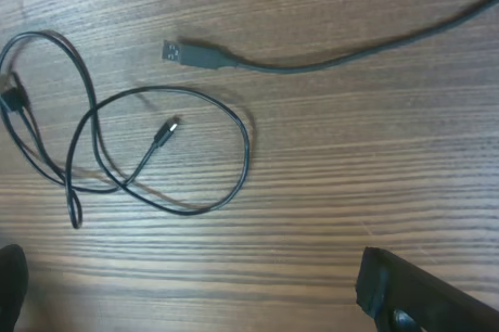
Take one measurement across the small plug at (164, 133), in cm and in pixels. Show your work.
Actual span ~ 2.7 cm
Edge pixels: (155, 146), (176, 117)
Span in the image = sqrt((176 - 155)**2 + (146 - 117)**2) = 36 px
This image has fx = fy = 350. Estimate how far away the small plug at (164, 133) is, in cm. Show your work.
Distance from the camera = focal length * actual span / span in the image = 350 * 2.7 / 36 = 26.3 cm
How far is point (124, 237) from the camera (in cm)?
31.5
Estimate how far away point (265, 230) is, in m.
0.276
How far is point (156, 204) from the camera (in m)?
0.288
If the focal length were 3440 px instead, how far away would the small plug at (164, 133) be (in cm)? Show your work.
Distance from the camera = focal length * actual span / span in the image = 3440 * 2.7 / 36 = 258.0 cm
